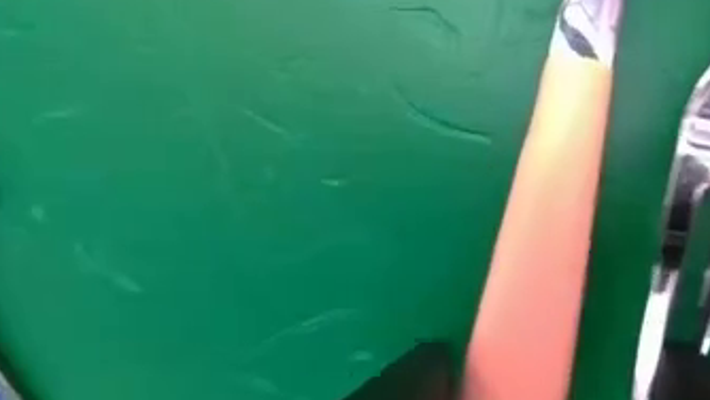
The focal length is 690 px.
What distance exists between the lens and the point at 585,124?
93mm

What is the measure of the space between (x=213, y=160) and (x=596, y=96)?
0.195 ft

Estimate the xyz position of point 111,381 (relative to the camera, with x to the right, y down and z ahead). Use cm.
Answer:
(-3.9, 3.0, 11.9)

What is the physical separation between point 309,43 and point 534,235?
4.6cm

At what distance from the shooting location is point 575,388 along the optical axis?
10.1 centimetres

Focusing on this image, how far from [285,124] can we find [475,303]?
0.132 feet

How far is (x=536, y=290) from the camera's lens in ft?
0.297

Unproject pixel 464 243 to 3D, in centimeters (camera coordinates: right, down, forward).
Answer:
(1.7, 0.7, 10.5)

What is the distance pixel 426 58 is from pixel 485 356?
0.046 meters

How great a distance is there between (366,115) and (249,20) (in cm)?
2.3

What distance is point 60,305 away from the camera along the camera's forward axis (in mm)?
121

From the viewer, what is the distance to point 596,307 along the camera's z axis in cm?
10.0

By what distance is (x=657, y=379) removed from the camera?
97 mm

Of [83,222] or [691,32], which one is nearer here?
[691,32]

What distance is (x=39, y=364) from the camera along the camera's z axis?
12.2 cm

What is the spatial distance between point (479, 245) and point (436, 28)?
0.110ft

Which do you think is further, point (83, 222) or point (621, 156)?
point (83, 222)

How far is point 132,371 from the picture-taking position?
0.118 metres

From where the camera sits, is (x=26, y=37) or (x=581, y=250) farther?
(x=26, y=37)

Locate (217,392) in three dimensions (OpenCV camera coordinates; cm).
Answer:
(-2.2, 3.1, 11.5)

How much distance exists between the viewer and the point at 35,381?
0.401ft
